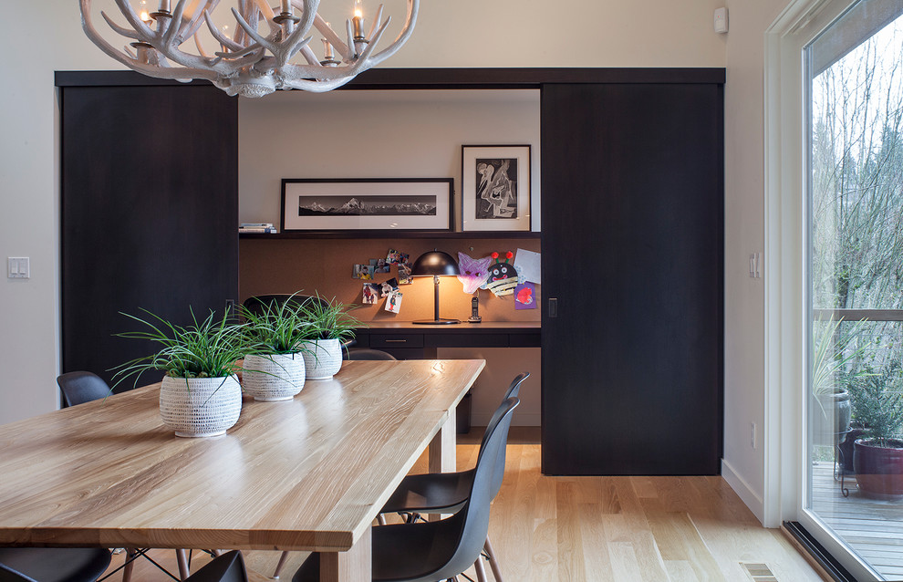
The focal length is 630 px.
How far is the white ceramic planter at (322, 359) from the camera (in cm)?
228.1
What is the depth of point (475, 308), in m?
4.95
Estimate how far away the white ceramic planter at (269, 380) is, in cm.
189.4
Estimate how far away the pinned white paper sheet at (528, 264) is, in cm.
496.5
